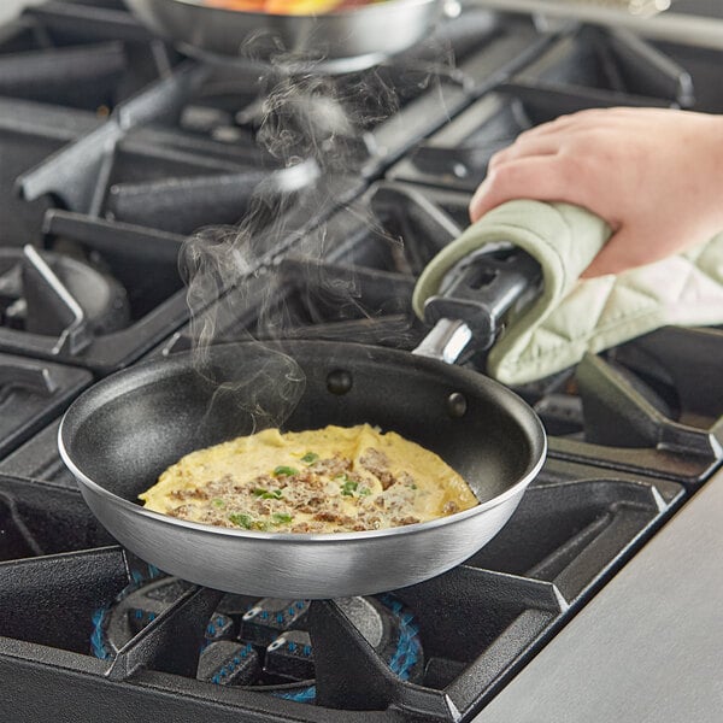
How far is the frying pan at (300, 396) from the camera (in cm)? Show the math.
Edge pixels: (58, 451), (548, 451)
Physical span ≈ 21.3 cm
Span in pixels = 548 - 58 = 490 px
Focal length ≈ 3190 px
Depth = focal length * physical span / span in pixels = 3190 * 21.3 / 490 = 138.7 cm
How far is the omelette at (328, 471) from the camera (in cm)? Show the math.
Edge pixels: (139, 501), (469, 486)
Physical span ≈ 14.1 cm
Span in pixels = sqrt((469 - 139)^2 + (501 - 486)^2) = 330 px
Depth = focal length * physical span / span in pixels = 3190 * 14.1 / 330 = 136.3 cm
